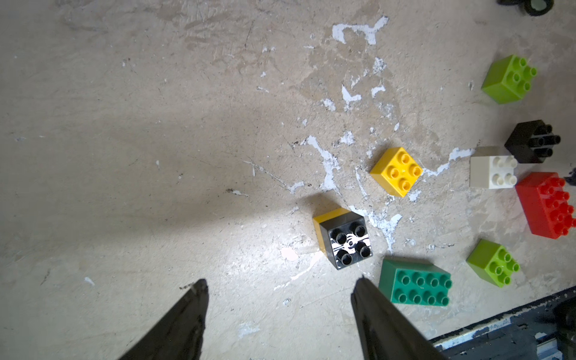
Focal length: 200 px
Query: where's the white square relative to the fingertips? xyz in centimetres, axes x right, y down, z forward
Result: (21.2, -5.8, 11.3)
